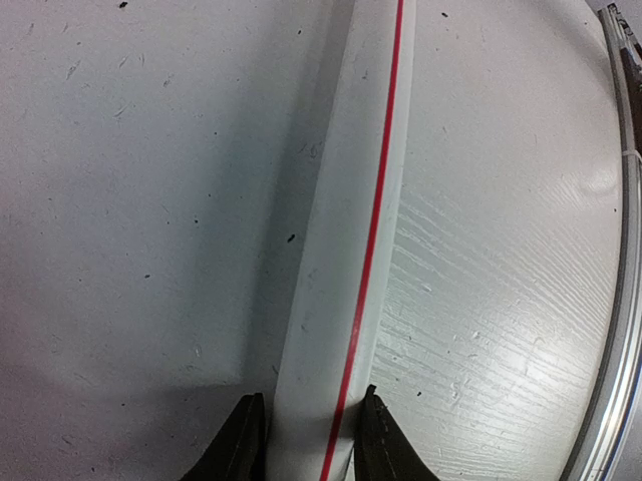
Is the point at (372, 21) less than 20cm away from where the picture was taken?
Yes.
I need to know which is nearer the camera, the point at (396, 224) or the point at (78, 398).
The point at (78, 398) is closer.
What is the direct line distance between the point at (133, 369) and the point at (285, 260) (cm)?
Roughly 5.6cm.
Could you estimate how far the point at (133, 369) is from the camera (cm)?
That's 8.3cm.
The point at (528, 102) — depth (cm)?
16.7cm, roughly.
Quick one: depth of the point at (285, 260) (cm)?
Maybe 10.3cm.
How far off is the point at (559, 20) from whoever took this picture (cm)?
It's 22.4cm away.
